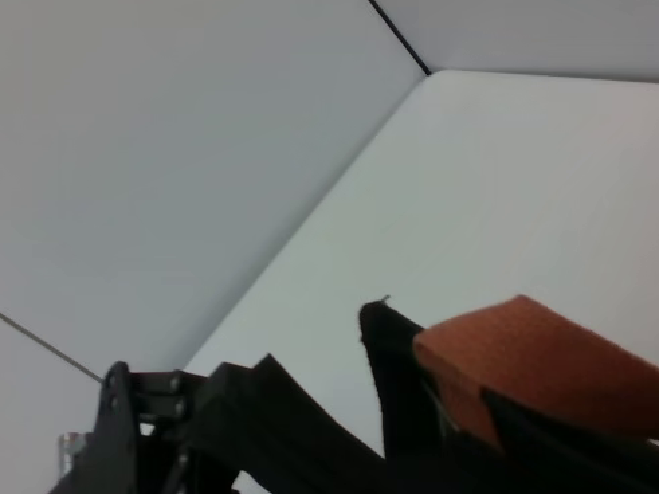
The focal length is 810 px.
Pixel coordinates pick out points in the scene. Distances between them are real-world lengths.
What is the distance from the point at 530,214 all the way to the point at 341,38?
0.890 ft

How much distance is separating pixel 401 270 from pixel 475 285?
0.247 ft

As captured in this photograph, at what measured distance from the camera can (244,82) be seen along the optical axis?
27.17 inches

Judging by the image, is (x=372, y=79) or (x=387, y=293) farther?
(x=372, y=79)

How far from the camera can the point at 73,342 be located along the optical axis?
2.215 ft

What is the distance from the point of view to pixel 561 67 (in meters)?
0.61

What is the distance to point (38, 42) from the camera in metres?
0.60

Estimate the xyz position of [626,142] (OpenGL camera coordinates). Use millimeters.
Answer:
(188, 66, -528)

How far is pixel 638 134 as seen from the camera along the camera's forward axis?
0.53m

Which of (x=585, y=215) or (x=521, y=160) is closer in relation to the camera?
(x=585, y=215)

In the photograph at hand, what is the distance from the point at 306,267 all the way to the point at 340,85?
0.17 meters

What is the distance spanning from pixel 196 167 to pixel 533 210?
28.9 centimetres

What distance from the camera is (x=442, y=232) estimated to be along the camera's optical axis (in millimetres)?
591

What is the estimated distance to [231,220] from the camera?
2.346 ft

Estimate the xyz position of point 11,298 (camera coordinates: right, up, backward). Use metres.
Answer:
(-0.253, -0.041, -0.641)

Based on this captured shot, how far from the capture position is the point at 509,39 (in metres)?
0.63

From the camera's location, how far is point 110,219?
0.66 metres

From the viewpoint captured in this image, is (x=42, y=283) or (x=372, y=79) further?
(x=372, y=79)

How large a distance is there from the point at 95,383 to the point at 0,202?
0.581ft

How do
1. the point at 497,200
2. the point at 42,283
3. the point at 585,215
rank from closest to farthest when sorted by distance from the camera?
1. the point at 585,215
2. the point at 497,200
3. the point at 42,283

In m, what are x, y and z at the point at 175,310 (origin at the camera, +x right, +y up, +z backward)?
(-0.136, -0.056, -0.711)

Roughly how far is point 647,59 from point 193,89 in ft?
1.12

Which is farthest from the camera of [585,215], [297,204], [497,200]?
[297,204]
